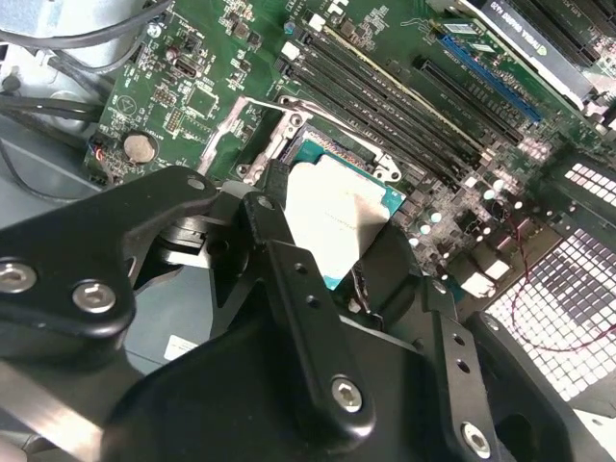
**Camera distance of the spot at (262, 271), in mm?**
roughly 88 mm

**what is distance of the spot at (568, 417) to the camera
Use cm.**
roughly 8.8 cm

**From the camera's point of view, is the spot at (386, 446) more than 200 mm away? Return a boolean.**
false

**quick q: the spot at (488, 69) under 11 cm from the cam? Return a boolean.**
false

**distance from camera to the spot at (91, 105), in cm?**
roughly 26.0 cm

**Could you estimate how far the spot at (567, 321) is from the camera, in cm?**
roughly 23.9 cm

